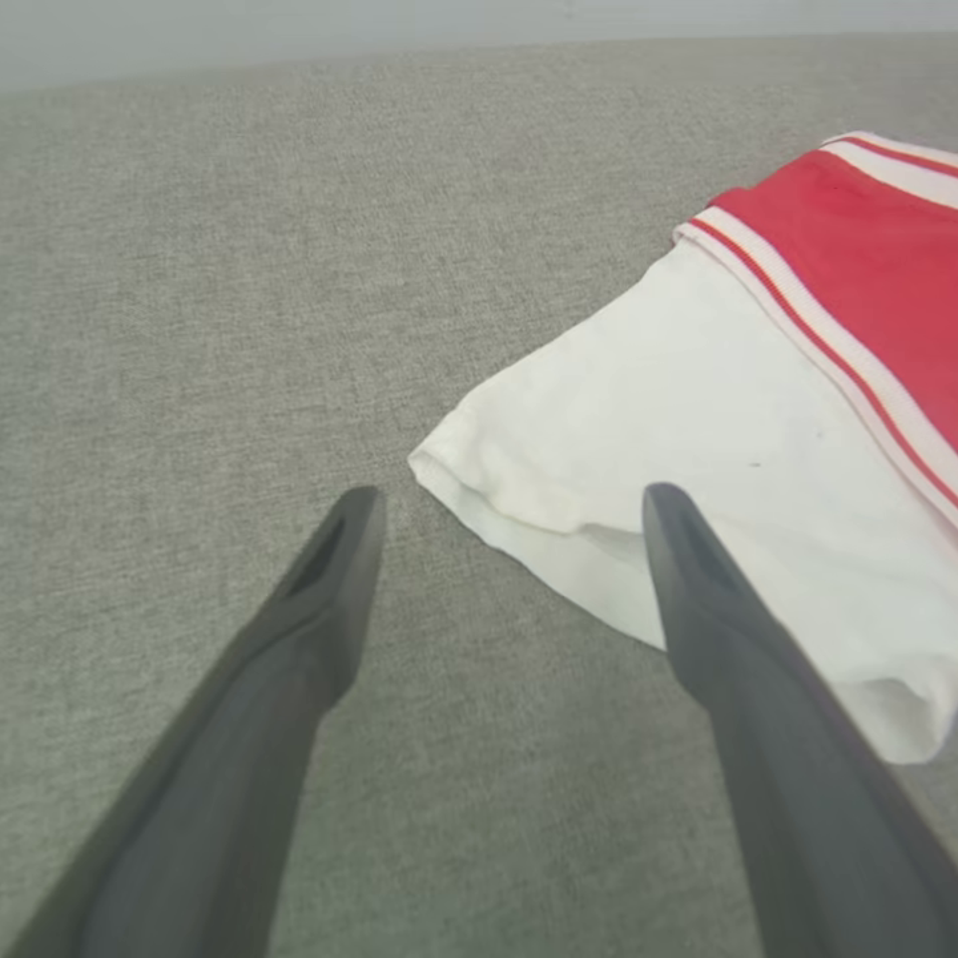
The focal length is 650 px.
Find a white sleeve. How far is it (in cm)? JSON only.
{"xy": [676, 394], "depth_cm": 18.1}
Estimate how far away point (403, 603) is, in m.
0.148
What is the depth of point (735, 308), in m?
0.199
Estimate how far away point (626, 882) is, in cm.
12.8
